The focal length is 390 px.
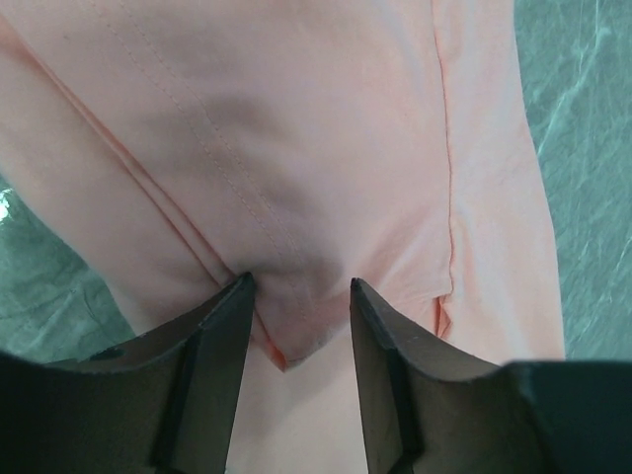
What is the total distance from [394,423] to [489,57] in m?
0.209

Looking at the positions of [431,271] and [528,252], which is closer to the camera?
[431,271]

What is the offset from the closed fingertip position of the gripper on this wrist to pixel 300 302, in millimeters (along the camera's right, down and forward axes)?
(0, 8, 7)

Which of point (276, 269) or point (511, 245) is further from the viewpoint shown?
point (511, 245)

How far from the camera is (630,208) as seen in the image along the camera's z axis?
0.346 m

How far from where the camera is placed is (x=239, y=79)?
0.132 metres

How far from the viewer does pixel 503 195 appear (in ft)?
0.751

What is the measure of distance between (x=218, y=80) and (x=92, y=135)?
0.043 metres

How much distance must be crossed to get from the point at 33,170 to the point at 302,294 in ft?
0.321

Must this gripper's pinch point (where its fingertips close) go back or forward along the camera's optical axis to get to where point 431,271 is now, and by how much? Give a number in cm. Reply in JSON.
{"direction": "forward", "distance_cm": 4.5}

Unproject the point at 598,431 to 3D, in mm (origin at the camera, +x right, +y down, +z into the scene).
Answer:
(22, 15, 30)

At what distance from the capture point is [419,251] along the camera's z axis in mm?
189

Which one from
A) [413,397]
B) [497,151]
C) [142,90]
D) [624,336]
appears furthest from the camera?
[624,336]

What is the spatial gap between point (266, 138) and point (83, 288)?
0.079 m

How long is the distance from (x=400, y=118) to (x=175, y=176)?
105 millimetres

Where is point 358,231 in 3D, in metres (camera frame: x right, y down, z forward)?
(0.019, -0.003, 0.169)

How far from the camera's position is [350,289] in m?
0.169

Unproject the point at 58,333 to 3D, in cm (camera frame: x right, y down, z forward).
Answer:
(-8.2, 3.0, 12.3)

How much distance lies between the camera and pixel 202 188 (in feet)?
0.431

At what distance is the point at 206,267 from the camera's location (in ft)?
0.451

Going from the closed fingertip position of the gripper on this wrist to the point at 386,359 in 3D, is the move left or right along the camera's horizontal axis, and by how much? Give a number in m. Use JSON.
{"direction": "right", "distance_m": 0.020}

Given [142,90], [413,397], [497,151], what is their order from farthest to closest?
1. [497,151]
2. [142,90]
3. [413,397]

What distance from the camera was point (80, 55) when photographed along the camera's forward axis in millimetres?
107

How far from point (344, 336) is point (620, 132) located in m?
0.302

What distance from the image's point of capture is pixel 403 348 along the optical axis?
8.2cm

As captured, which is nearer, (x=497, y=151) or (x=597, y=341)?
(x=497, y=151)

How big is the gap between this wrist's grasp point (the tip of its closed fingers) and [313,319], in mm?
19
